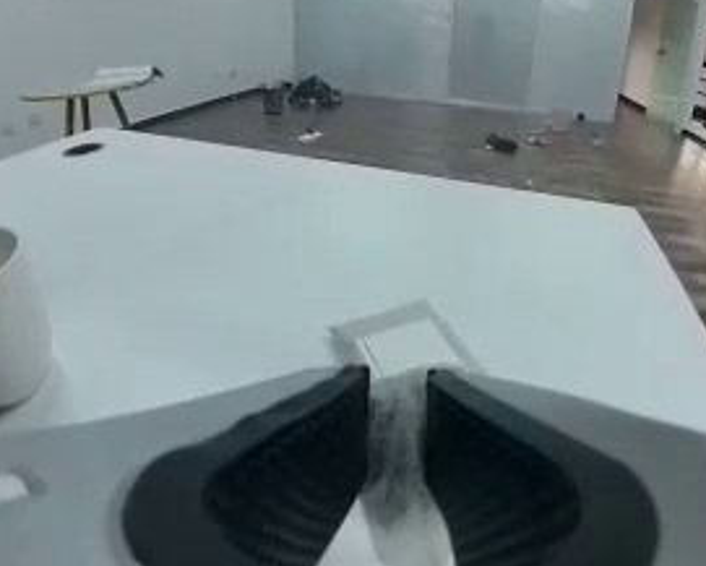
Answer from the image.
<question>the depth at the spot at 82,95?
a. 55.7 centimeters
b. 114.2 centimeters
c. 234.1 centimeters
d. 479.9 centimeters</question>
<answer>b. 114.2 centimeters</answer>
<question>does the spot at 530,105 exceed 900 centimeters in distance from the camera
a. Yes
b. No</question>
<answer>b. No</answer>
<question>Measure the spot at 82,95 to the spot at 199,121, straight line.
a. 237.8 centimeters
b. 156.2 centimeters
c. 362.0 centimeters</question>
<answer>a. 237.8 centimeters</answer>
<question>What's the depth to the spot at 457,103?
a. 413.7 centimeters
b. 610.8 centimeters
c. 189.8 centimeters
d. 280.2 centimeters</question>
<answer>a. 413.7 centimeters</answer>
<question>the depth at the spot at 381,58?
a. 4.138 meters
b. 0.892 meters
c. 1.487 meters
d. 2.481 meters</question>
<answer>a. 4.138 meters</answer>
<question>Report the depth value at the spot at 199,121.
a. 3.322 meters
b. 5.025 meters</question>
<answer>a. 3.322 meters</answer>
